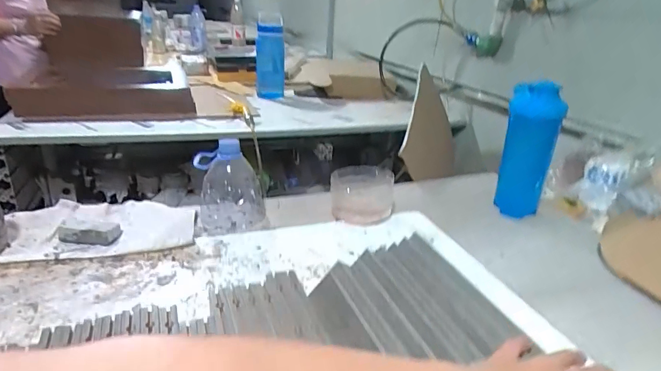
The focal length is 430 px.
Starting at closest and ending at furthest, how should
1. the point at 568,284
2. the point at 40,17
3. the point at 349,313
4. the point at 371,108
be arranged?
the point at 349,313
the point at 568,284
the point at 371,108
the point at 40,17

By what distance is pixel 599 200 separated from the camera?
0.82m

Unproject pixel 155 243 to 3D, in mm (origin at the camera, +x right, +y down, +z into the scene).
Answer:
(-247, 82, 610)

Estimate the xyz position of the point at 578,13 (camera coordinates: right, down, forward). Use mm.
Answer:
(592, -412, 1026)

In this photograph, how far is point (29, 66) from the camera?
7.031 feet

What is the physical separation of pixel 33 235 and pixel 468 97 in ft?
3.98

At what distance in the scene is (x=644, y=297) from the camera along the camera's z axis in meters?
0.56

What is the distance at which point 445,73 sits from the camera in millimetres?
1408

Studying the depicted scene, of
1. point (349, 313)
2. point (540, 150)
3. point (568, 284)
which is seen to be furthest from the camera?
point (540, 150)

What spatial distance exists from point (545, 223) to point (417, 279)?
40.0 centimetres

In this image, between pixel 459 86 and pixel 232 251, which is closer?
pixel 232 251

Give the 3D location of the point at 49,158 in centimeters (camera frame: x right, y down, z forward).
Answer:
(-95.8, -9.2, 146.4)

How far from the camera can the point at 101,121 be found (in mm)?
1302

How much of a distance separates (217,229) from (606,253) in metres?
0.58

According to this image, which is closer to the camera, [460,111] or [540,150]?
[540,150]

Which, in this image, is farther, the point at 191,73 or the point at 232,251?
the point at 191,73

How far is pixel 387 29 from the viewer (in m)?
2.39

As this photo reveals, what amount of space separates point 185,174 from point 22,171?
1.742 feet

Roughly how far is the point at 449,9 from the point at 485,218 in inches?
31.34

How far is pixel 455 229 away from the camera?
2.386 ft

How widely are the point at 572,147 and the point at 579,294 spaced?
426 mm

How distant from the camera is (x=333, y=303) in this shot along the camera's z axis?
16.85 inches

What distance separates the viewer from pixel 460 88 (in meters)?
1.39
